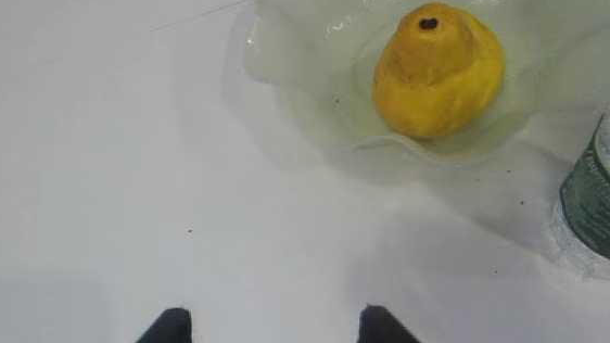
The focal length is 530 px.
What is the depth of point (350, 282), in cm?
30.2
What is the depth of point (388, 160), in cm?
33.5
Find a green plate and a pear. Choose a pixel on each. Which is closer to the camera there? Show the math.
Green plate: pixel (305, 38), depth: about 36.7 cm
Pear: pixel (437, 67), depth: about 27.8 cm
Compare the depths: 27.8 < 36.7
Closer to the camera: pear
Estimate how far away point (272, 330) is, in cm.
29.9
